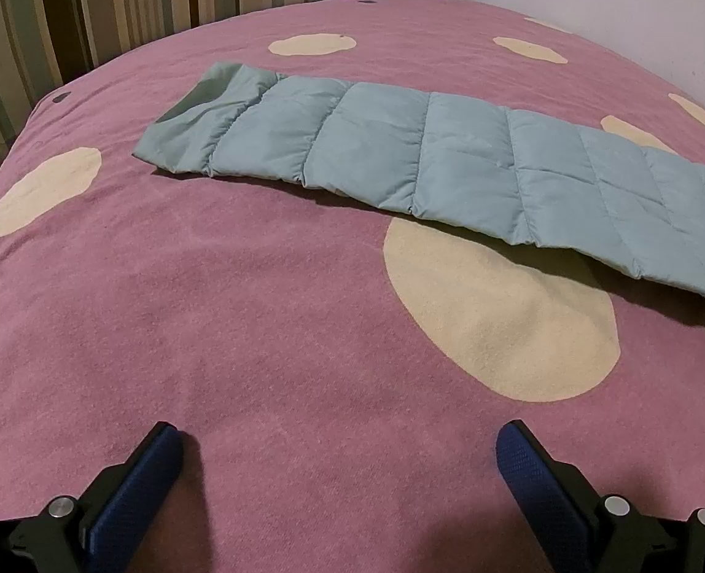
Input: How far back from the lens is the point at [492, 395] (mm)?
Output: 113 mm
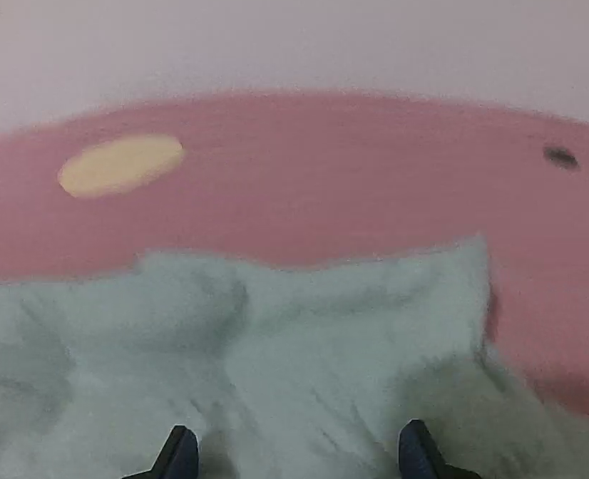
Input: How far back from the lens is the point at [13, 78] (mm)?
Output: 475 mm
